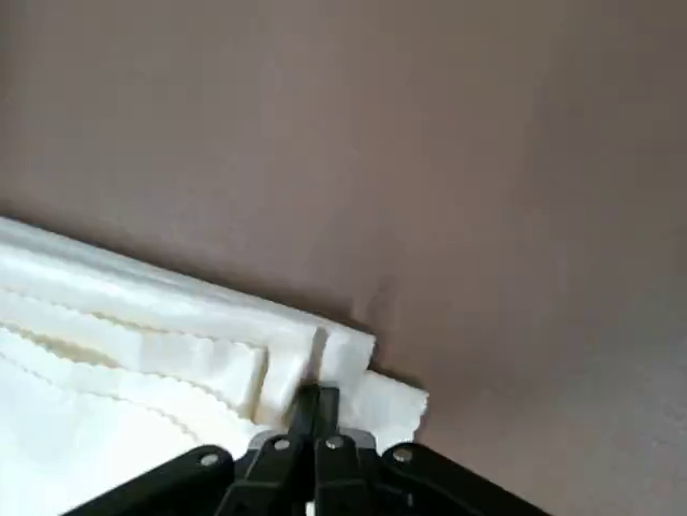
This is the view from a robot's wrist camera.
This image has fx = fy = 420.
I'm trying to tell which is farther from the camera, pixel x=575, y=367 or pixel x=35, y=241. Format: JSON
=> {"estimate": "pixel x=35, y=241"}
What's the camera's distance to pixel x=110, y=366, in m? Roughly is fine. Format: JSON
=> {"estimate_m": 0.16}
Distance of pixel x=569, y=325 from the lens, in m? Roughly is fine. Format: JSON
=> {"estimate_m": 0.14}
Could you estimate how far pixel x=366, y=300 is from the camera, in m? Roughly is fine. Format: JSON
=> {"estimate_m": 0.15}
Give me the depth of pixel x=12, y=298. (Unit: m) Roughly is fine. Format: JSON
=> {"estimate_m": 0.16}
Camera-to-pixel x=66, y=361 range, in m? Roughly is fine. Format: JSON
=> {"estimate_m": 0.16}
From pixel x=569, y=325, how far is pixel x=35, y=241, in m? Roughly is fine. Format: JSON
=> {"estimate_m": 0.20}
